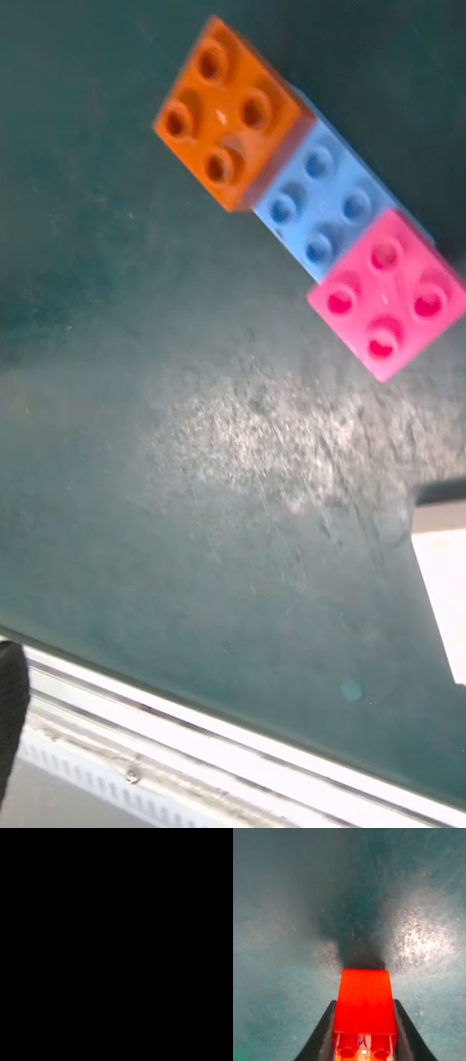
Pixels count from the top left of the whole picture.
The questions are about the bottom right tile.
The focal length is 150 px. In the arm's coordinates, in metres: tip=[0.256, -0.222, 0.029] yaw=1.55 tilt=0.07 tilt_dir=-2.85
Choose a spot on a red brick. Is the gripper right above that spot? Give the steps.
Red brick: pixel (364, 986)
Spot straight below the gripper: (364, 1012)
Offset right in the image ~ 0.000 m
Offset up in the image ~ 0.016 m
Image right, in the arm's axes = (cos(yaw), sin(yaw)) = (cos(1.55), sin(1.55)) = (0.021, 1.000)
Image up, in the arm's axes = (-sin(yaw), cos(yaw)) = (-1.000, 0.021)
Move = offset right * image right + offset up * image up = 0.000 * (0.021, 1.000) + 0.016 * (-1.000, 0.021) = (-0.016, 0.000) m
New position = tip + move = (0.256, -0.222) + (-0.016, 0.000) = (0.240, -0.222) m
Distance to move = sqrt((-0.016)**2 + 0.000**2) = 0.016 m
Lined up (within 0.02 m)? 0.016 < 0.02, so yes
